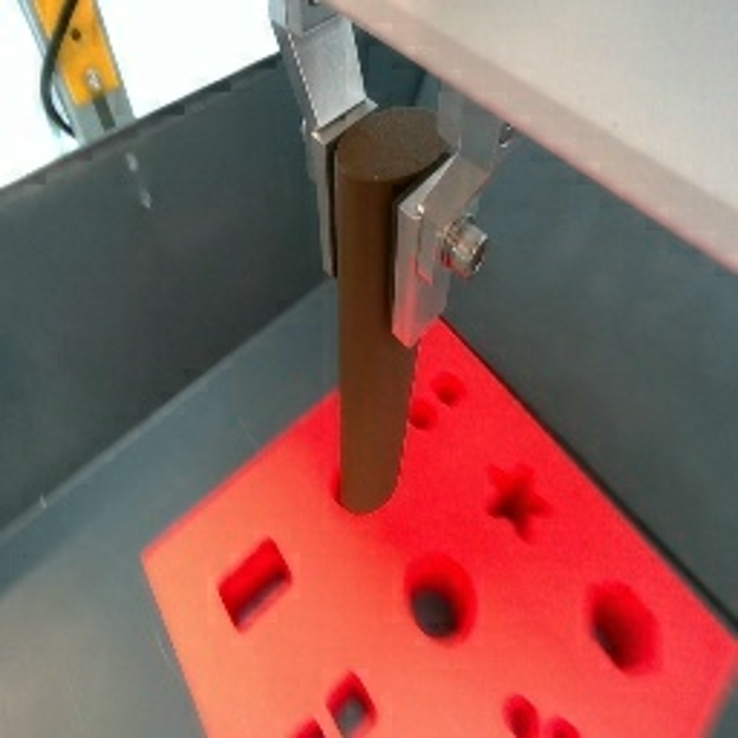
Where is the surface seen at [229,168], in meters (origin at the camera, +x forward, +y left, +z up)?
(0.327, 0.096, 0.110)

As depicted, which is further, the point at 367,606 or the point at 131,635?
the point at 131,635

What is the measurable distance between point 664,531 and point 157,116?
39.3 cm

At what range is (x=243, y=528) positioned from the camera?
26.0 centimetres

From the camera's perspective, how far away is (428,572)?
26.2 cm

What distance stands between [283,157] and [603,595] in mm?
312

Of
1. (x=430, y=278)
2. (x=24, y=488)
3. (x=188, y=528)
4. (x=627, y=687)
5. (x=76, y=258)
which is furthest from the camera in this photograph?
(x=24, y=488)

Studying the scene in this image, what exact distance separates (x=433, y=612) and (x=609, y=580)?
0.100 m

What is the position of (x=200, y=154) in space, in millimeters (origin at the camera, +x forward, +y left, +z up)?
(311, 111, 112)

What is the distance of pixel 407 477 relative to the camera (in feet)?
0.905

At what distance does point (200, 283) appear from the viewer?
34.2 cm

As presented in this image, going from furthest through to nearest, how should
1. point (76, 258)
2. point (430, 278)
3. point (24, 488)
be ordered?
point (24, 488)
point (76, 258)
point (430, 278)

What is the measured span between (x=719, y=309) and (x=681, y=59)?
292 mm

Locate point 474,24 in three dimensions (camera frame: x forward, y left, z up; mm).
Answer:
(73, -19, 42)

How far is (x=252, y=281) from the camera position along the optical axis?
37.1 centimetres

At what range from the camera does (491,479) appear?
278 millimetres

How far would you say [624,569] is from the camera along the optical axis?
24.8 cm

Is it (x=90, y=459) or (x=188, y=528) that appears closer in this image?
(x=188, y=528)

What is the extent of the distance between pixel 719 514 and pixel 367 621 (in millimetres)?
229

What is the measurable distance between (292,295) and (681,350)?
0.296 meters

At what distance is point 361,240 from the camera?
0.127 m

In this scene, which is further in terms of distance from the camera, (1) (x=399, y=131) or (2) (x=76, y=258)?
(2) (x=76, y=258)

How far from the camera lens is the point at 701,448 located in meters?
0.287
